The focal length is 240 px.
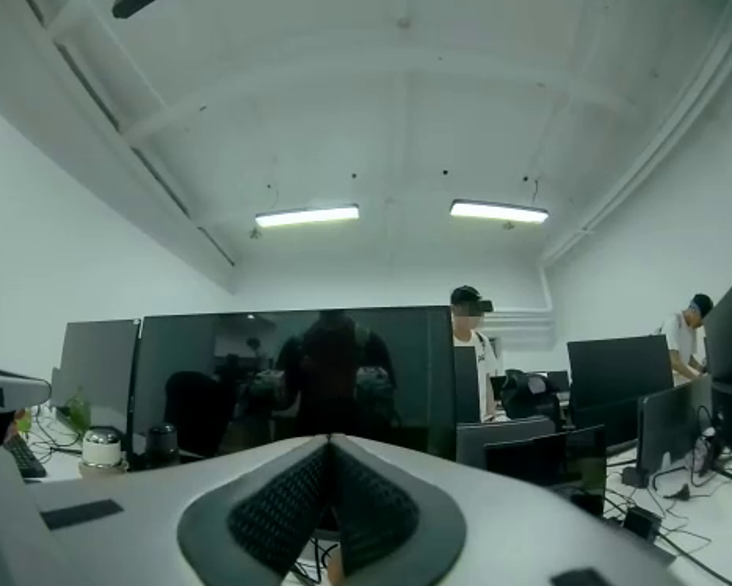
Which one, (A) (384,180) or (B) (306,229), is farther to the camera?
(B) (306,229)

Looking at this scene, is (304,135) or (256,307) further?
(256,307)

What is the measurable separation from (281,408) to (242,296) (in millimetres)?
4051

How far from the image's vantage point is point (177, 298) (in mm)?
2475

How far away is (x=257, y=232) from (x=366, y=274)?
1719 millimetres

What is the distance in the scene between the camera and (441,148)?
8.103 ft

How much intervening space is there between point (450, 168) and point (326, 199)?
1.56m

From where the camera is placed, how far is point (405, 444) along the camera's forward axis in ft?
0.97

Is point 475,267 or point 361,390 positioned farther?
point 475,267

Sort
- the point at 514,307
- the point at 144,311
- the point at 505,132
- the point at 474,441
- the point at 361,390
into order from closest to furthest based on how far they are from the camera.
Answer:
the point at 361,390 → the point at 474,441 → the point at 144,311 → the point at 505,132 → the point at 514,307

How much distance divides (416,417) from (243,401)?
27.0 centimetres

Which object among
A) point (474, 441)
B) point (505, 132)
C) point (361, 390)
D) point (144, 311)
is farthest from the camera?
point (505, 132)

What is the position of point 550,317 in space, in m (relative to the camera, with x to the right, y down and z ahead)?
(2.920, 0.310, 3.323)

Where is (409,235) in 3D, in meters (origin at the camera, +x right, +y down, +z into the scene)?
(0.666, -0.864, 3.587)

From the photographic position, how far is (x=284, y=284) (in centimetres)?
380.3

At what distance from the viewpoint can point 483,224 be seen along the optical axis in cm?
331.4

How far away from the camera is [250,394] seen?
32.8 centimetres

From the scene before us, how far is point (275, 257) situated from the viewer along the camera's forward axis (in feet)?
13.14

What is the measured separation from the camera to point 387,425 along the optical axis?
30.7 centimetres

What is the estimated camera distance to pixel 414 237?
3620mm

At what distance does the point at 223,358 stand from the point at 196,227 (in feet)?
12.24

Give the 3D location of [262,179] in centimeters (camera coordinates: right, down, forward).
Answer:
(-126.5, -147.8, 271.3)

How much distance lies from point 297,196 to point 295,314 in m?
3.06
